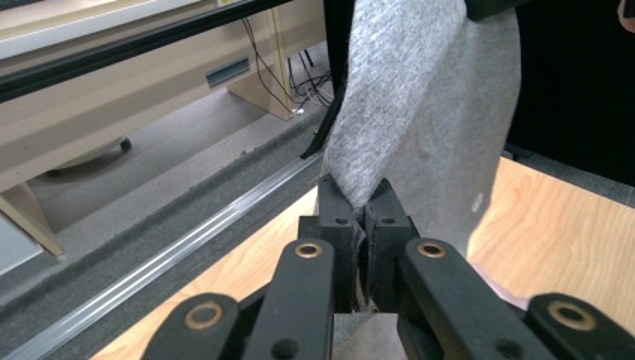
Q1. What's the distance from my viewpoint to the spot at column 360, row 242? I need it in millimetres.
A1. ~92 millimetres

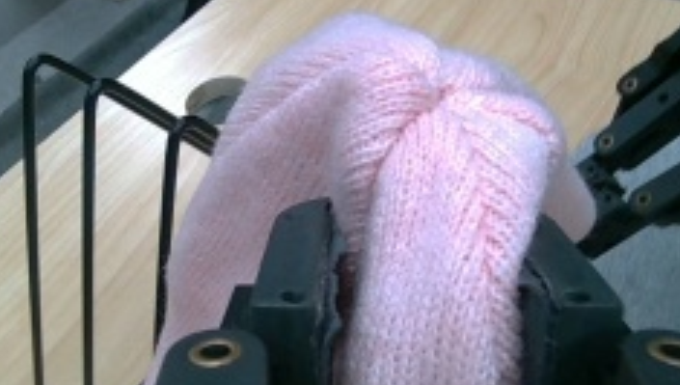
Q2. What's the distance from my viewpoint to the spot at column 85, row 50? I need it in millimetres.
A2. ~1472 millimetres

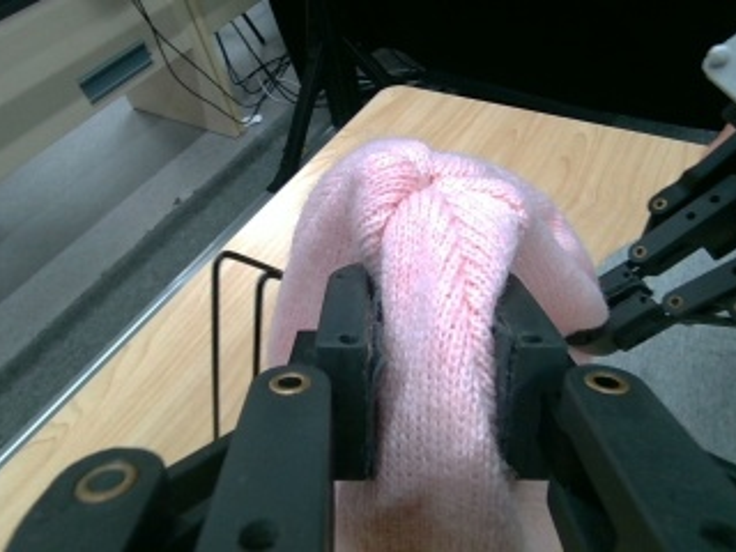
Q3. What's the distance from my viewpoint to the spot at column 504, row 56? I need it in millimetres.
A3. ~1367 millimetres

